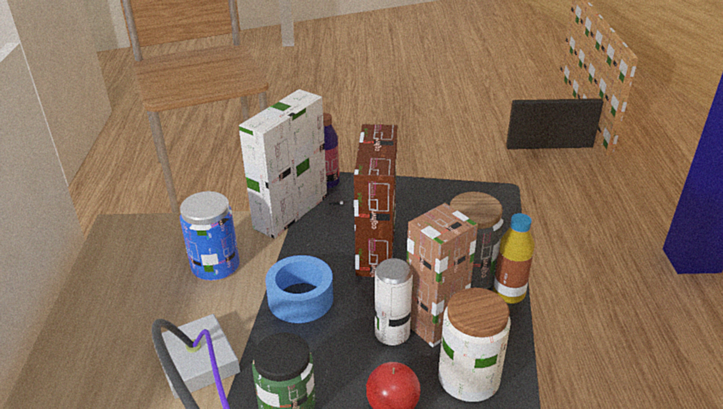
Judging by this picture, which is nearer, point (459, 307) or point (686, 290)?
point (459, 307)

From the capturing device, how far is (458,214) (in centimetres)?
92.8

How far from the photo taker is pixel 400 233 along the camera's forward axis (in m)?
1.21

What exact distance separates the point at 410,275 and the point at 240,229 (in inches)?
16.60

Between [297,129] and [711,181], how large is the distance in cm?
142.7

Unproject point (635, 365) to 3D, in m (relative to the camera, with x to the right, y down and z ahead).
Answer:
(0.788, 0.462, 1.900)

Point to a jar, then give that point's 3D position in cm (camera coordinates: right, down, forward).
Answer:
(210, 235), at (-24.1, 5.0, 105.5)

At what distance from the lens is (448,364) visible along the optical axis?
2.928 feet

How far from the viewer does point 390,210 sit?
1.03 m

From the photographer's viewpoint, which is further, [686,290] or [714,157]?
[686,290]

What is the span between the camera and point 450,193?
4.310 ft

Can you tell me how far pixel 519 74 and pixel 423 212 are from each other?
2395mm

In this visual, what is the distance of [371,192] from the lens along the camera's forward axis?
1.02 meters

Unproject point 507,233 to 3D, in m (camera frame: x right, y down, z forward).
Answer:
(0.224, 0.044, 1.015)

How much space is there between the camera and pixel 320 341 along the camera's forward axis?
1.01 meters

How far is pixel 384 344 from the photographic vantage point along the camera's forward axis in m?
1.00

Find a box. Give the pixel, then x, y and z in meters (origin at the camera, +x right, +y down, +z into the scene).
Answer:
[284, 162], at (-0.134, -0.073, 1.149)

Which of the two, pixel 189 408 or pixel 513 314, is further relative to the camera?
pixel 513 314

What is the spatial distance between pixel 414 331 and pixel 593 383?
1.05 metres
